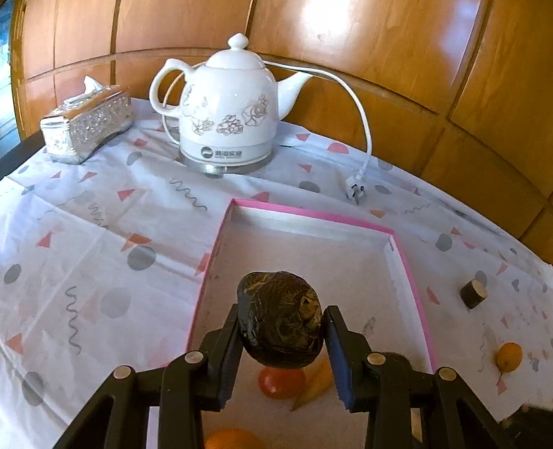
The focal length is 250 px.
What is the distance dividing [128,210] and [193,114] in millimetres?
143

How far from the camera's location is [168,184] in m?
0.279

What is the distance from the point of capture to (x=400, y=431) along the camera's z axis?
3.8 centimetres

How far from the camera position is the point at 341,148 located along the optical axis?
15.66 inches

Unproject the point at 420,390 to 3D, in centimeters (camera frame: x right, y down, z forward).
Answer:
(4.7, 5.3, 5.5)

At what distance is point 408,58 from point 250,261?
0.406m

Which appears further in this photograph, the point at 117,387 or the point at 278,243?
the point at 278,243

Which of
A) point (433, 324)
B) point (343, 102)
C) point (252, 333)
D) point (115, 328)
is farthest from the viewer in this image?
point (343, 102)

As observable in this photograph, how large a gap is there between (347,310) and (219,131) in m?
0.250

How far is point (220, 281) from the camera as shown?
19.6cm

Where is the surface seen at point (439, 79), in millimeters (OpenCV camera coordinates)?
(274, -258, 297)

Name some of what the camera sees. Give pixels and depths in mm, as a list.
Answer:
- white patterned cloth [86, 227]: 215 mm

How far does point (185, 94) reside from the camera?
0.276 metres

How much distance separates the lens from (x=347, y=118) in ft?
1.315

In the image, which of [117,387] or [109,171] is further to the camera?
[109,171]

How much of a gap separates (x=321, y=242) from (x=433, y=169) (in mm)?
325

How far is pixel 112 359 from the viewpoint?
0.427 ft

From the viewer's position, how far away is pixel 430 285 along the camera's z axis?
24.5cm
